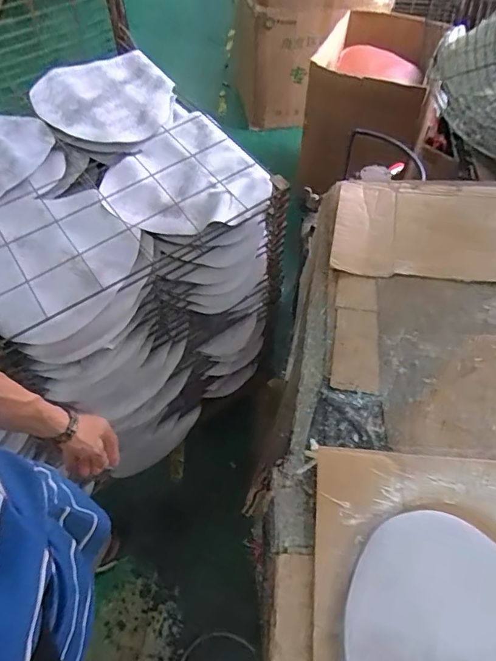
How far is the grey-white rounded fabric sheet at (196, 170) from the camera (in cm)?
94.4
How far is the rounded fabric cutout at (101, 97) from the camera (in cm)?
108.6
